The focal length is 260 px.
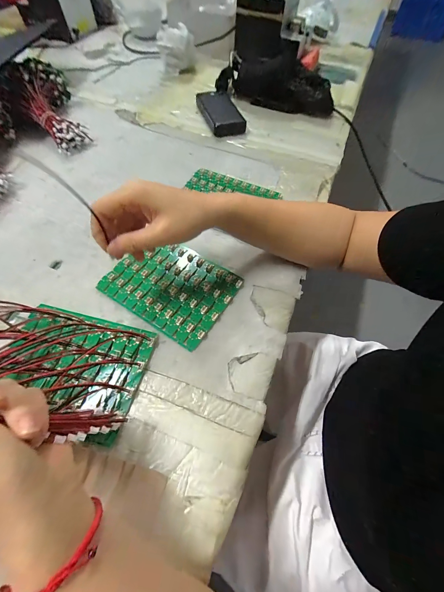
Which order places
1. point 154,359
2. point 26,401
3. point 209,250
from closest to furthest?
1. point 26,401
2. point 154,359
3. point 209,250

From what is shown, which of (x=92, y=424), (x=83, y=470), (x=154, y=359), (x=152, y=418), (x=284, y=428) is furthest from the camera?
(x=284, y=428)

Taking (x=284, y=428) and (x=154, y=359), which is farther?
(x=284, y=428)

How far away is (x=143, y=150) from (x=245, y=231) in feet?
1.119

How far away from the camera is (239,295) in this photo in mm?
358

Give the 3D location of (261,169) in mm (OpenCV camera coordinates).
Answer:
(76, -243, 497)

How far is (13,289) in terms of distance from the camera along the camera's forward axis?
350mm

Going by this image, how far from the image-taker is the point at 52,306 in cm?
33.9

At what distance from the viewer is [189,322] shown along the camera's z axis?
0.332m

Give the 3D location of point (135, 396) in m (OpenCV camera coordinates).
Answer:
(-0.096, 0.112, 0.288)

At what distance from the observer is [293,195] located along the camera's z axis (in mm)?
463

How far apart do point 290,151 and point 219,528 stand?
59.9 centimetres

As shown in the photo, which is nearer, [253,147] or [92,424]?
[92,424]

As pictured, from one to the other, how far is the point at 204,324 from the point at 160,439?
13.6cm

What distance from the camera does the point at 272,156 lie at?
0.516 meters

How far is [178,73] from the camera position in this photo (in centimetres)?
66.4

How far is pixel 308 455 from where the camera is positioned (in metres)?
0.446

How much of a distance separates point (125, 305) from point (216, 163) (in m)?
0.330

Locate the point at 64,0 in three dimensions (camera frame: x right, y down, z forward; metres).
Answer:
(-0.409, -0.767, 0.673)

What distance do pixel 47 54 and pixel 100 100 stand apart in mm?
308

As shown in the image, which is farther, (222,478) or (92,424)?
(222,478)

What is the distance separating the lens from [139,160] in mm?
506

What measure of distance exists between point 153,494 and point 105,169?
509mm
